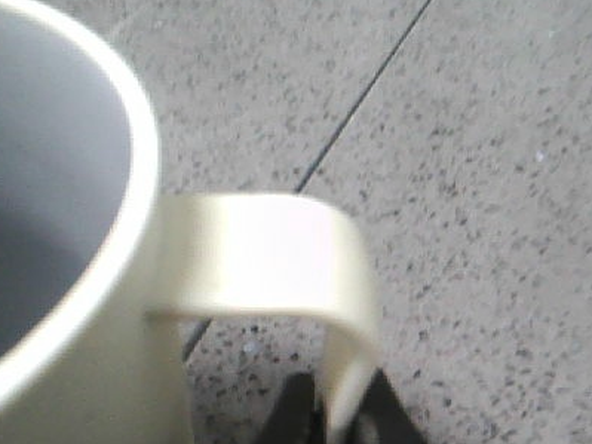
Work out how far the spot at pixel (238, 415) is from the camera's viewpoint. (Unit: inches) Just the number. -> 6.6
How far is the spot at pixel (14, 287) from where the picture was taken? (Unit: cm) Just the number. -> 13.9
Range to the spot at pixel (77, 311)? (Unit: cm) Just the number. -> 7.2
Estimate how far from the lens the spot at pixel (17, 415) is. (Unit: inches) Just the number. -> 2.7
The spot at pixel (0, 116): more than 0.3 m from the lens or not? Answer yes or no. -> no
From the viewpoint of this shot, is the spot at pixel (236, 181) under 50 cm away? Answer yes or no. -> yes
